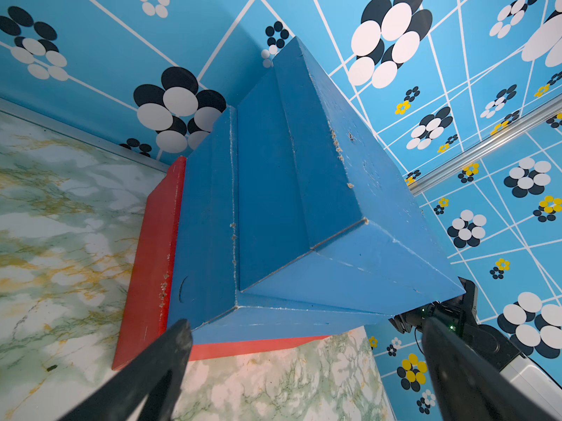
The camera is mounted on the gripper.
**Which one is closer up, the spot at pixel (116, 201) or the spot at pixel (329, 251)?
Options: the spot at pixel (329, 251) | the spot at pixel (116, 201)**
the spot at pixel (329, 251)

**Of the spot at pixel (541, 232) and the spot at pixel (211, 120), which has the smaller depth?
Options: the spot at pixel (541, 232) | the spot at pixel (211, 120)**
the spot at pixel (211, 120)

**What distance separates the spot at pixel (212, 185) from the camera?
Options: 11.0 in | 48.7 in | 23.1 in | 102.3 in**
11.0 in

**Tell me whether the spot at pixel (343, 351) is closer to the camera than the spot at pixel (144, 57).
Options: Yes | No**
No

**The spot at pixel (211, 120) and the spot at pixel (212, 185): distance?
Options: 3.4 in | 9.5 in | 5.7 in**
9.5 in

